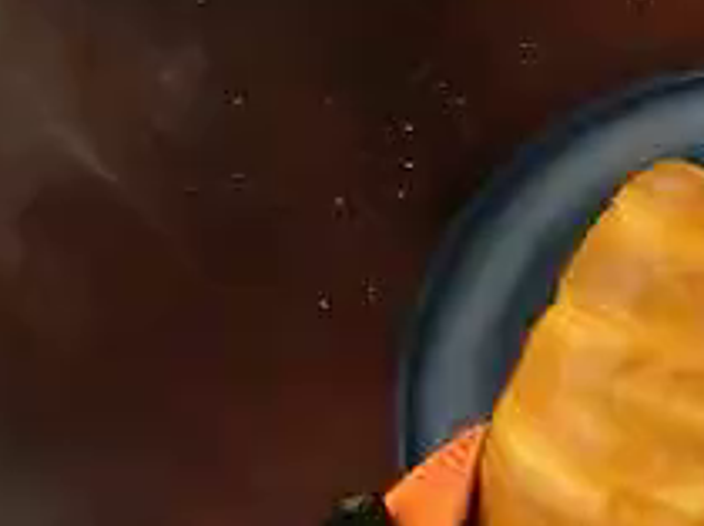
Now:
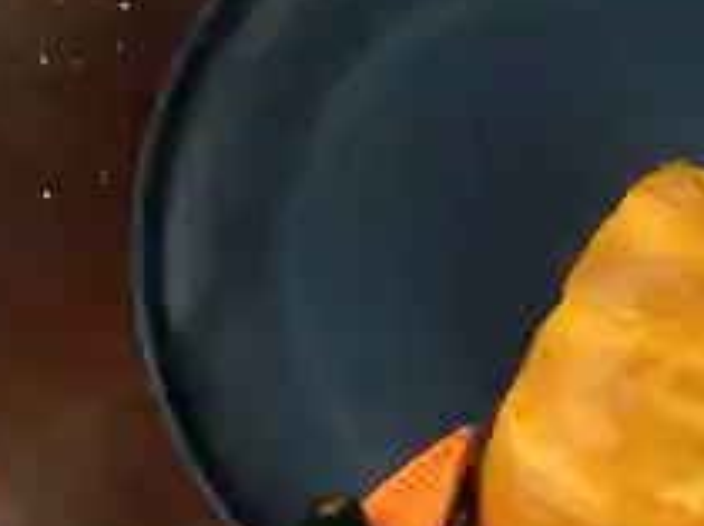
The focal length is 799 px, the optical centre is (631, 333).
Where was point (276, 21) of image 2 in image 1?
[537, 198]
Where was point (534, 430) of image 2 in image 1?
moved
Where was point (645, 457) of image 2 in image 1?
moved
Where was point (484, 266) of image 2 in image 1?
hidden
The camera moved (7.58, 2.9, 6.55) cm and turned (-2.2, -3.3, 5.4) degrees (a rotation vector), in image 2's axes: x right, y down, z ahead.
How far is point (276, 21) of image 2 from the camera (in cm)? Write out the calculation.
In image 1: (537, 198)
Lens distortion: small
With the camera's turn undone = (537, 198) rotated by (2.2, 3.3, -5.4) degrees = (569, 174)
Disparity in x = 569 - 276 = 293 px
Pixels from centre = 569 - 631 = -62 px
Depth = (focal length · move right - pixels from centre · move ahead) / disparity = (799 · 7.58 - (-62) · 6.55) / 293 = (6056.42 - (-406.1)) / 293 = 6462.52 / 293 = 22.1 cm
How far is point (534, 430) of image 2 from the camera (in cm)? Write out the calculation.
In image 1: it moved, so can't triangulate
Depth ≈ 16.1 cm
